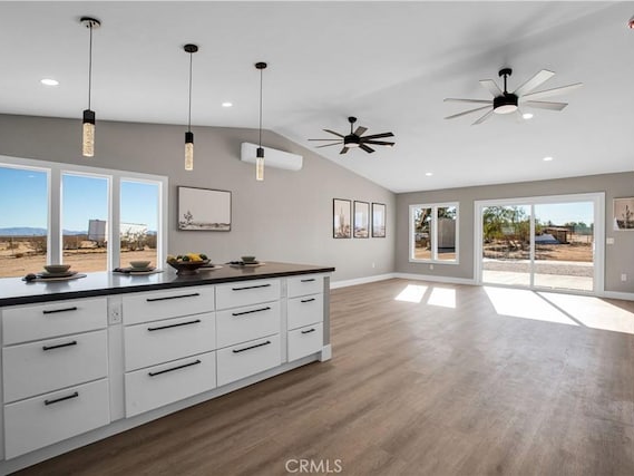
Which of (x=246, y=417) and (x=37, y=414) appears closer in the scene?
(x=37, y=414)

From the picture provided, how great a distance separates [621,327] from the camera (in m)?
4.57

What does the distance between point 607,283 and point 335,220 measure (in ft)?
17.9

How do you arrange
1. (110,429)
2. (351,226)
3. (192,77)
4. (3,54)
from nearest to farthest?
(110,429)
(3,54)
(192,77)
(351,226)

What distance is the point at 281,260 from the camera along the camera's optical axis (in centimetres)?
677

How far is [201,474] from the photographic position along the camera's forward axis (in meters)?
1.78

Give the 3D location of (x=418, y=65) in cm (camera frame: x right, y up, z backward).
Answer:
(108, 183, -370)

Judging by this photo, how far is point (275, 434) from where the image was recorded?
2.14m

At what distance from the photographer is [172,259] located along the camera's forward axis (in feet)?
9.36

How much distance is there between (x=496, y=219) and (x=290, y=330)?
6.85m

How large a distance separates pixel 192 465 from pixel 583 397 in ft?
9.10

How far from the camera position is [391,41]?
317 centimetres

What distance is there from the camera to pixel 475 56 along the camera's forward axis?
3535 mm

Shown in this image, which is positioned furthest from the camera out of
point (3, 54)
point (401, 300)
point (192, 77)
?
point (401, 300)

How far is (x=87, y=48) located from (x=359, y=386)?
134 inches

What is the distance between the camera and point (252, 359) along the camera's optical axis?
9.02ft

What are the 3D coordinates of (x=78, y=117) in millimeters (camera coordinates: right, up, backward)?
(-2892, 1460, -4261)

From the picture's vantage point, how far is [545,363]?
130 inches

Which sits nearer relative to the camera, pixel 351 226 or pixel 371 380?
pixel 371 380

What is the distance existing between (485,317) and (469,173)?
3.57 m

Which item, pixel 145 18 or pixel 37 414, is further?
pixel 145 18

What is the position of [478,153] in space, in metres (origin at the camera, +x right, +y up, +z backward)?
(2.93, 1.53, -6.32)

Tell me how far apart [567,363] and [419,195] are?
21.5 feet
